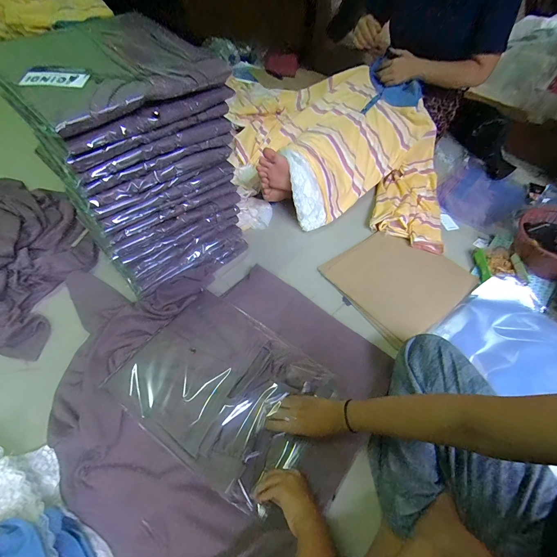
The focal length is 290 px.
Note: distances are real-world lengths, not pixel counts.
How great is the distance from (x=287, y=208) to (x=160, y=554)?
727 millimetres

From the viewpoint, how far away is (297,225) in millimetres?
805

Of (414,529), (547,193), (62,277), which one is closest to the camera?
(414,529)

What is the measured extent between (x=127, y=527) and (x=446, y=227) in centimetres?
96.5

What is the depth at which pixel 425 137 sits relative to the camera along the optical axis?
0.894 metres

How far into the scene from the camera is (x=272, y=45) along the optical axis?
4.081 ft

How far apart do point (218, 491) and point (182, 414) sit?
0.127 meters

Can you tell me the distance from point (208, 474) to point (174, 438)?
3.12 inches

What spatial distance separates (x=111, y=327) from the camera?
1.902 feet

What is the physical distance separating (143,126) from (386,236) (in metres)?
0.634

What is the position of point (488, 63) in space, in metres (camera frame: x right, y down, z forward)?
(0.578, -0.593, 0.803)

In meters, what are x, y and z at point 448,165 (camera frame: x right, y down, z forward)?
(0.585, -0.390, 1.004)

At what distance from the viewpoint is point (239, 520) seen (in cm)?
42.6

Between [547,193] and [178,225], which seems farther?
[547,193]

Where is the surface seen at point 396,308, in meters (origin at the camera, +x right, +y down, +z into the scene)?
(0.322, 0.083, 0.792)

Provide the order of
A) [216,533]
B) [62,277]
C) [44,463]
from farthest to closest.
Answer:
[62,277]
[44,463]
[216,533]

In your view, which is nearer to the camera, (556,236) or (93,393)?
(93,393)

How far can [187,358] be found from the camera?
0.544m

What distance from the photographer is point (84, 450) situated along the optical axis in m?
0.474

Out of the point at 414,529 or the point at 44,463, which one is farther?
the point at 44,463

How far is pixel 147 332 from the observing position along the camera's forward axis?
59.0cm

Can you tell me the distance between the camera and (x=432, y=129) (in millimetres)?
894

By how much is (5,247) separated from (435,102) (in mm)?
1234
